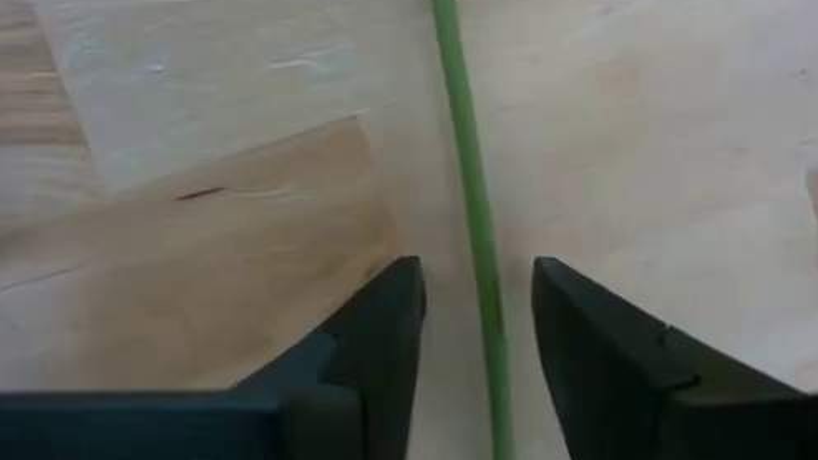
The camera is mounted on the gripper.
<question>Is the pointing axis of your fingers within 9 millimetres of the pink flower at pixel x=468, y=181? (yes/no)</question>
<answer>No.</answer>
